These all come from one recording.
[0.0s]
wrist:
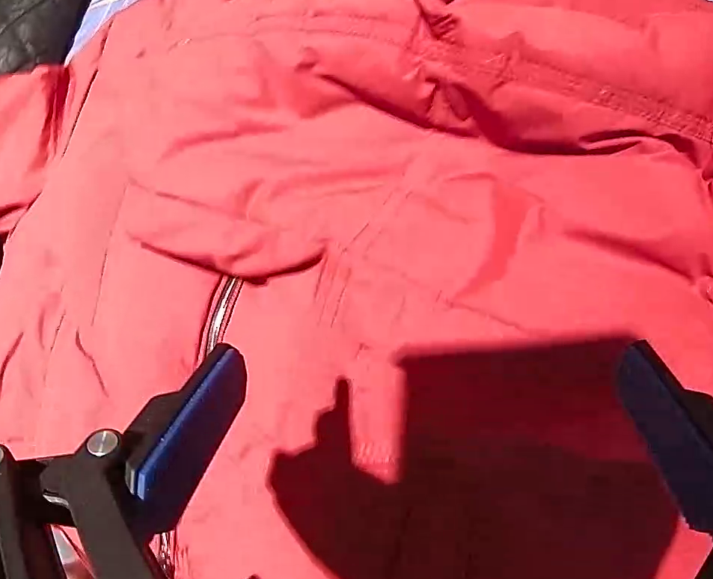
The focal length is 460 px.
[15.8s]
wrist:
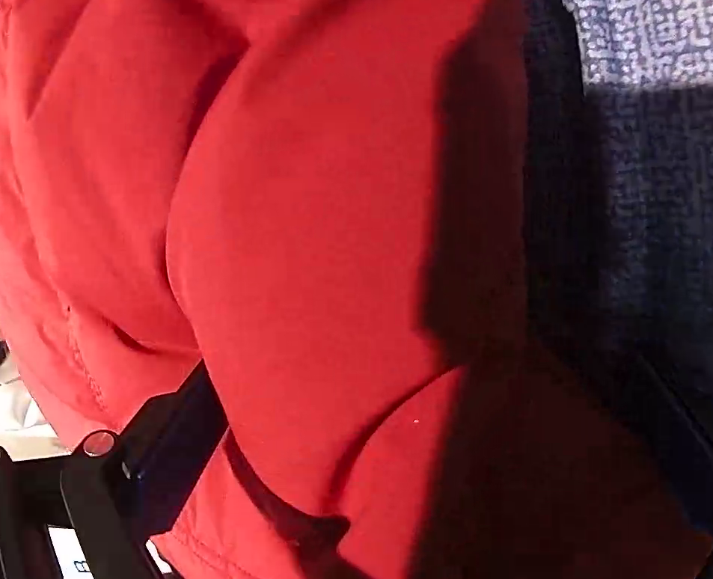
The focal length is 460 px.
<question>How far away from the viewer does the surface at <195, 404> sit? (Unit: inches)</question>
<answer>~4 in</answer>
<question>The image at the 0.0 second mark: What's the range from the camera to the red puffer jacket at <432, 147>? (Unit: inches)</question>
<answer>~8 in</answer>
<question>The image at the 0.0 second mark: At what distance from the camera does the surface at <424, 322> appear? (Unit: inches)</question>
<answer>~7 in</answer>
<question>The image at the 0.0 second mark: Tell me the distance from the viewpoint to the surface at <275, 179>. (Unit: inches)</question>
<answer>~9 in</answer>
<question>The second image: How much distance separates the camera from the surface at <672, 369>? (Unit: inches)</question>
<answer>~3 in</answer>
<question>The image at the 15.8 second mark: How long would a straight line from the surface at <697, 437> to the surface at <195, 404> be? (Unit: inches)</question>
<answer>~4 in</answer>
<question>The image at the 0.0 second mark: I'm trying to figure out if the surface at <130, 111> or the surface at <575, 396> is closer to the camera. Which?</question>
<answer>the surface at <575, 396></answer>
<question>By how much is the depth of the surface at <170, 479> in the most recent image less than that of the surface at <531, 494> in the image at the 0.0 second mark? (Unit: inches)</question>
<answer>3 in</answer>
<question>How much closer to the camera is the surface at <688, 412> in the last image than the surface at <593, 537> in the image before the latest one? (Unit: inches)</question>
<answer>3 in</answer>
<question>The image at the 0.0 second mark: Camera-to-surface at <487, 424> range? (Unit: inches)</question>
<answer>~7 in</answer>
